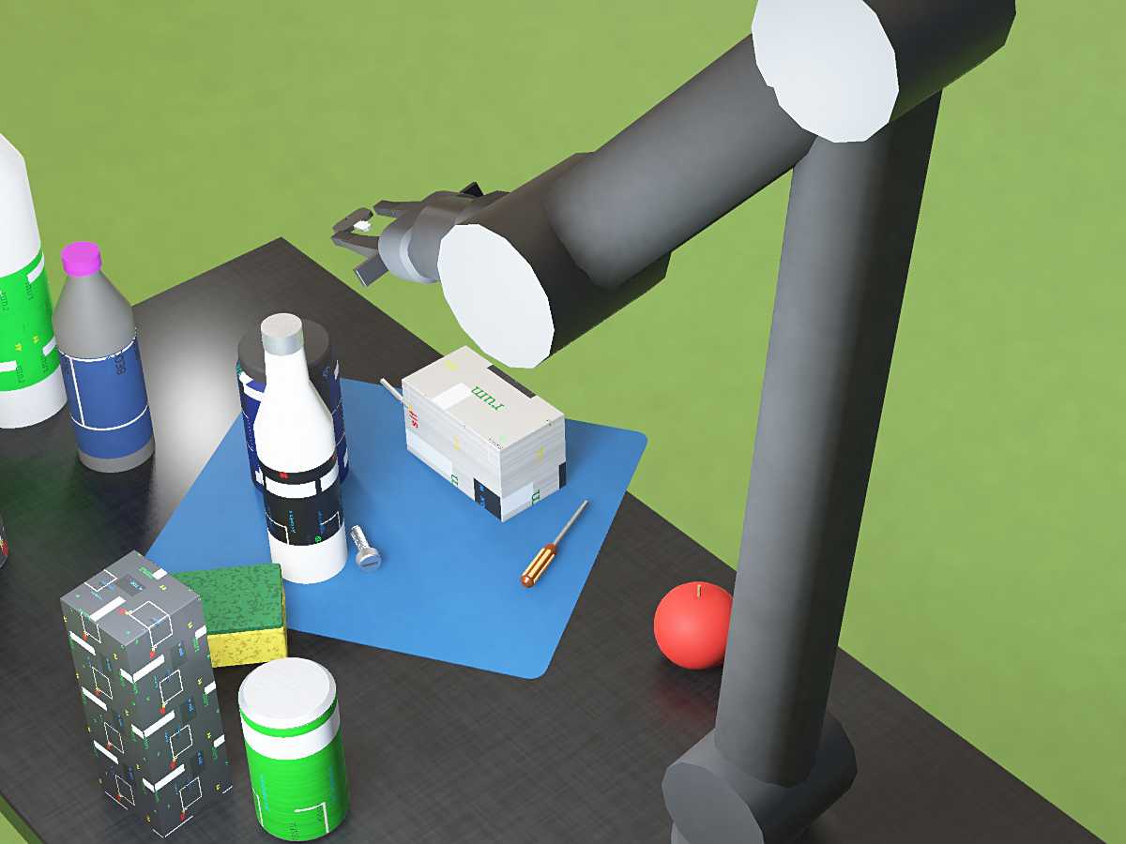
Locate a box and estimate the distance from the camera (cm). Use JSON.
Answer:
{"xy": [148, 691], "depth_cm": 153.6}

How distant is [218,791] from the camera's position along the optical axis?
64.66 inches

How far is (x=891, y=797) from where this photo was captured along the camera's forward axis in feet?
5.356

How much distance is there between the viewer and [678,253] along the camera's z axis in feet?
10.758

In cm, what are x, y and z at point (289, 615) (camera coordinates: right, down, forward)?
(-21.2, 15.0, 178.9)

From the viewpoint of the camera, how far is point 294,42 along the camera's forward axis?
3766 mm

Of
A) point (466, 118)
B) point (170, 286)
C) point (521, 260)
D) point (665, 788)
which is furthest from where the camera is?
point (466, 118)

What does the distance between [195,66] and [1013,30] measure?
132.3 cm

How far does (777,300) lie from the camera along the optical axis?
4.074ft

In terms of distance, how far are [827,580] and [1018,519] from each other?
5.005 ft

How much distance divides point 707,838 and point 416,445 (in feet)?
1.730

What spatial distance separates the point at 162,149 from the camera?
3.523 m

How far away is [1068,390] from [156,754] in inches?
68.70

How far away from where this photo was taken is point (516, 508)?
1870 millimetres

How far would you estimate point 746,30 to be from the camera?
3.764m

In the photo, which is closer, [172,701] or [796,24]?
[796,24]

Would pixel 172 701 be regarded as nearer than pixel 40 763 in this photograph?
Yes

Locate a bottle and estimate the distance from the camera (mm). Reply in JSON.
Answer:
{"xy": [101, 366], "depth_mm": 1858}

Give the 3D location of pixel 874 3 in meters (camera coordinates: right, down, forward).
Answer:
(0.144, -0.194, 1.068)
